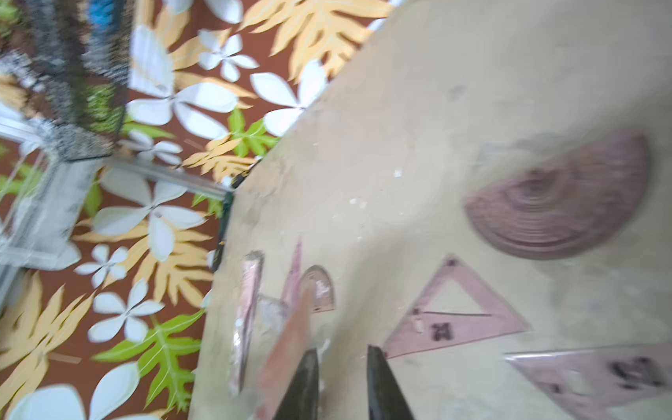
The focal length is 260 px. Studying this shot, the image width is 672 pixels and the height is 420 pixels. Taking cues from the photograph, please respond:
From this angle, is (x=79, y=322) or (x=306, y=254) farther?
(x=79, y=322)

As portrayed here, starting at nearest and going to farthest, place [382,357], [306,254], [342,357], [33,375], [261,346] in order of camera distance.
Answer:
[382,357]
[342,357]
[306,254]
[261,346]
[33,375]

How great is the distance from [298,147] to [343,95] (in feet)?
0.459

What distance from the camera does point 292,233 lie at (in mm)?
436

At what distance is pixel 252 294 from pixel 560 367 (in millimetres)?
456

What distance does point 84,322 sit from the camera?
0.629 meters

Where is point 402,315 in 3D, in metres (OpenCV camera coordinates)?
(0.058, 0.085, 0.229)

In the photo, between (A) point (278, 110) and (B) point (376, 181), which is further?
(A) point (278, 110)

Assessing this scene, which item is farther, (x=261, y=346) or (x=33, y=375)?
(x=33, y=375)

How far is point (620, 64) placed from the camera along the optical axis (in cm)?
15.4

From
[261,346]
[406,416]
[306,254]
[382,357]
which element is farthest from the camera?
[261,346]

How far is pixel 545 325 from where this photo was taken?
15.2cm

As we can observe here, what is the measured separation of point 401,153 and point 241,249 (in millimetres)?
481

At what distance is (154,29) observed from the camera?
43.9 centimetres

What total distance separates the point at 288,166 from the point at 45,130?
2.087 ft

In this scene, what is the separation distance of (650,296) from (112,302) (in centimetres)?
91.4

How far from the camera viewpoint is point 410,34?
1.047 ft

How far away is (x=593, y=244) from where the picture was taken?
143mm

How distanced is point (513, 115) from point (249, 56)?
0.445 meters

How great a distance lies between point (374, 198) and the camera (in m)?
0.297

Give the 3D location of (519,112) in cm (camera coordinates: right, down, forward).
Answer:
(13.4, -6.7, 19.4)

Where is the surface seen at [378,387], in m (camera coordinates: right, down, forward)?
(0.012, 0.047, 0.074)

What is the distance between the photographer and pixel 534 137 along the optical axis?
18.1 centimetres
